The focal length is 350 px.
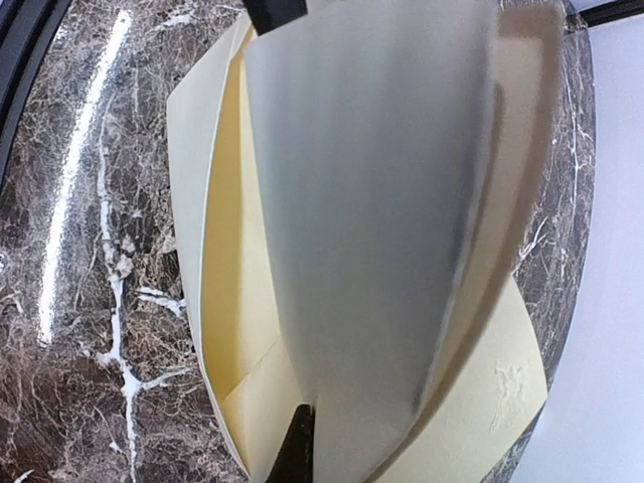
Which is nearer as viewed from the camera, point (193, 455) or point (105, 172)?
point (105, 172)

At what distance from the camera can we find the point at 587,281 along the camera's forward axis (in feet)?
1.491

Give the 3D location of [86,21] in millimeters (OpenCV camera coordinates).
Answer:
(-153, -148, 164)

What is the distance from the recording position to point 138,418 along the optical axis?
20.4cm

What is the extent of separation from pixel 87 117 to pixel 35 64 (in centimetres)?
5.9

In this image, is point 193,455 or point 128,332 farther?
point 193,455

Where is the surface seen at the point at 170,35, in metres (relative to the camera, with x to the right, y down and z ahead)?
(-0.096, -0.139, 0.190)

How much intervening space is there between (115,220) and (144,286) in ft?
0.149

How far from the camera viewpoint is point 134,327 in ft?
0.658

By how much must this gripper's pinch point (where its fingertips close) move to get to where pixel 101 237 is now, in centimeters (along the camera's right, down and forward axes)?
(-13.2, -5.5, 9.4)

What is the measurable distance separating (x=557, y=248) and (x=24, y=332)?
57.8 centimetres

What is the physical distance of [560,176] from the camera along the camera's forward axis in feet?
1.267

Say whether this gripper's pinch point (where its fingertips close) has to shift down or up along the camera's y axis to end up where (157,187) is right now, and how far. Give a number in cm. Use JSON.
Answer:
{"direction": "up", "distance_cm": 8.6}

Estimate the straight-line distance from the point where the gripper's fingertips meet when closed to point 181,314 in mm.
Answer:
147

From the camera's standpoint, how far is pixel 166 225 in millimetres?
204

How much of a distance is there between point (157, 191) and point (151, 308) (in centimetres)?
7.5

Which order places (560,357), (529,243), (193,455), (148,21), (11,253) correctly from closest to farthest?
(11,253)
(148,21)
(193,455)
(529,243)
(560,357)

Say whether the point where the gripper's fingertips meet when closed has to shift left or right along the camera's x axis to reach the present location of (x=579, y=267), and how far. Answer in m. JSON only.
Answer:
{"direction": "right", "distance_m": 0.421}

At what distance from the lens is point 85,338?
187 mm

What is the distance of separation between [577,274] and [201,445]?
554mm

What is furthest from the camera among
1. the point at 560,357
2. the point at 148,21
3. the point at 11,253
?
the point at 560,357

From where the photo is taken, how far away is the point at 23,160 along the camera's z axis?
160mm

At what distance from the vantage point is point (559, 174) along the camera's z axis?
15.15 inches

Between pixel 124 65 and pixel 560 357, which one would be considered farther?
pixel 560 357

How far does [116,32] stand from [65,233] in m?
0.136

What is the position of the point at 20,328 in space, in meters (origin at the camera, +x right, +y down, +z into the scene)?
(-0.194, 0.057, 0.166)

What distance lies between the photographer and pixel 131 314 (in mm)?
199
